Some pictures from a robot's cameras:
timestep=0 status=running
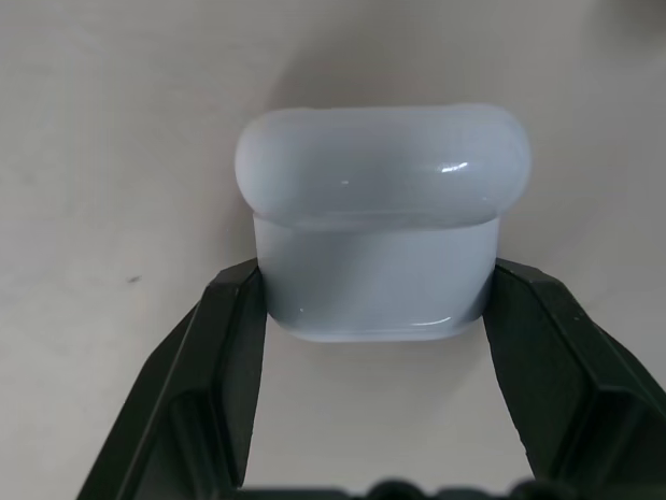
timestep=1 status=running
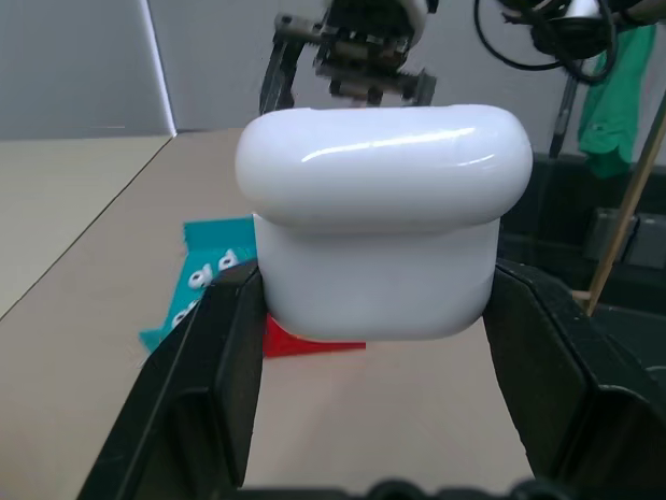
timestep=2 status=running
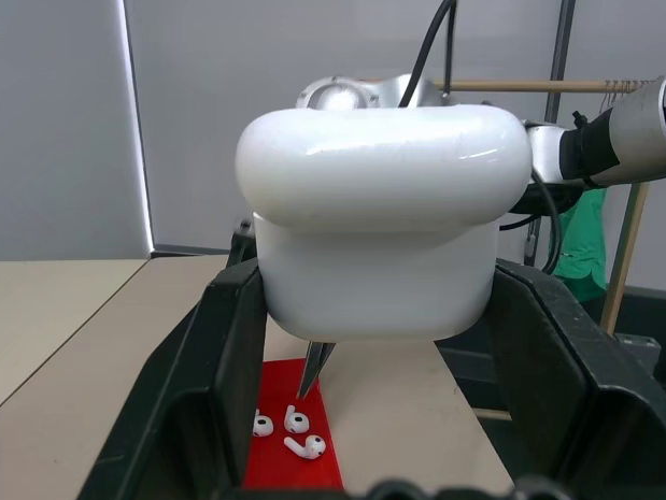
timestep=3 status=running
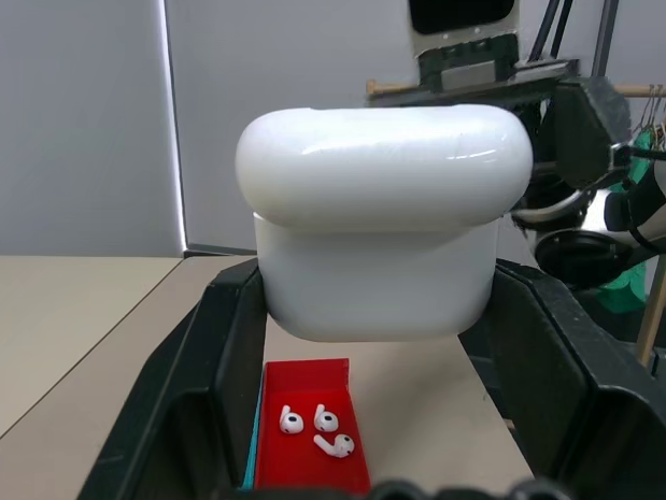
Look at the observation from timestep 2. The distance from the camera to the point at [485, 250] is 83 millimetres.
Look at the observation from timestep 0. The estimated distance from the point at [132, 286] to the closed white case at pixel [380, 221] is 66 millimetres.
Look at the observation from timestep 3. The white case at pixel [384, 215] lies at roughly 74 millimetres from the camera.
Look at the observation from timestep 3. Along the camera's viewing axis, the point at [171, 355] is 65 millimetres out.
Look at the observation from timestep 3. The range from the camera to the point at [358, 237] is 83 millimetres.
